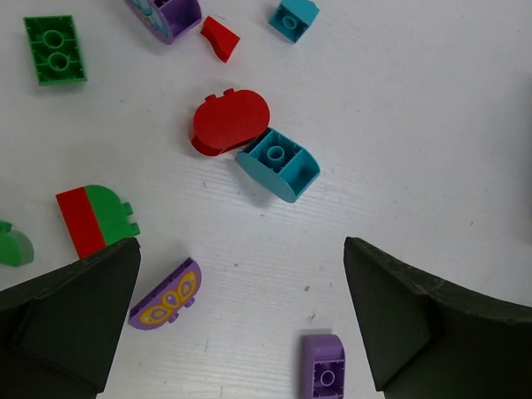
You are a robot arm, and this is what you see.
If someone meant to list the teal lego at (278, 163) and the green brick at (51, 34) from right to left but mistakenly went left to right, which would they name first, the teal lego at (278, 163) or the green brick at (51, 34)?
Answer: the green brick
Which direction, left or right as seen in the image, should the red oval lego at (229, 121) be nudged to get it closer to the small purple plastic brick at (323, 365)?
Answer: right
Reading the objects left to right like words in a sentence, does the small purple plastic brick at (323, 365) come before or after the red oval lego at (229, 121)?
Answer: after
Was the camera aimed too far left to have the green brick at (51, 34) centred?
Answer: no
